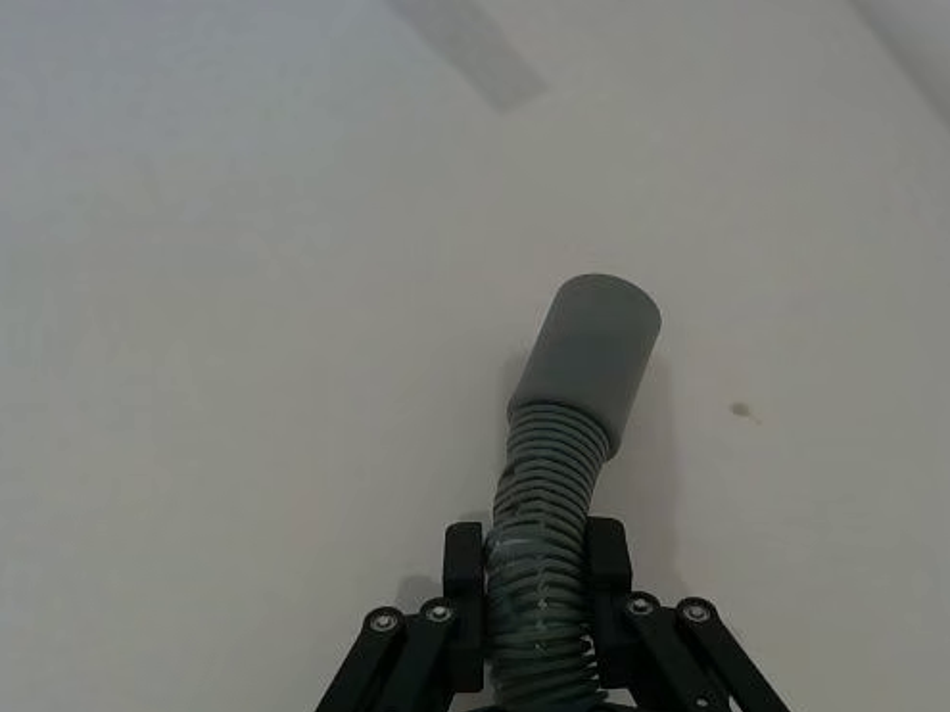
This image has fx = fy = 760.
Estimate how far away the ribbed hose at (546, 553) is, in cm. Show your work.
Physical size: about 2.1 cm
Opposite edges: (486, 552), (582, 555)
Size in the image = sqrt((582 - 486)^2 + (555 - 552)^2) = 96 px
Distance from the camera = focal length * physical size / size in the image = 760 * 2.1 / 96 = 16.6 cm
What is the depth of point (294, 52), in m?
0.24
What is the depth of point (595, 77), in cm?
25.4
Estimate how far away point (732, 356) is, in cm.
21.8
